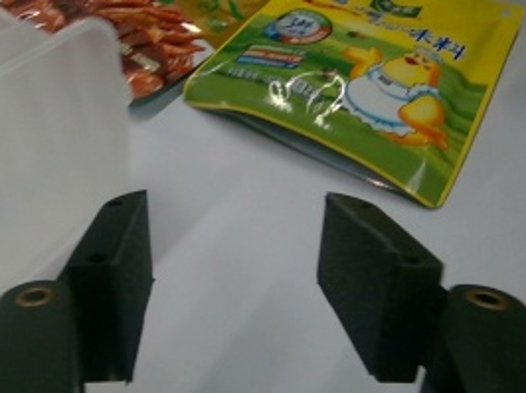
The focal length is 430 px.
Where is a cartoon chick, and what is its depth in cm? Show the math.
Position in the image: (392, 95)
Endpoints: (345, 97), (438, 97)
Size in the image = 438 - 345 = 93 px
Actual size ≈ 5.1 cm
Distance = focal length · actual size / size in the image = 430 · 5.1 / 93 = 23.6 cm
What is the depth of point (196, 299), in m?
0.17
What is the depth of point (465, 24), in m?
0.28
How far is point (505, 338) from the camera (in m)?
0.07
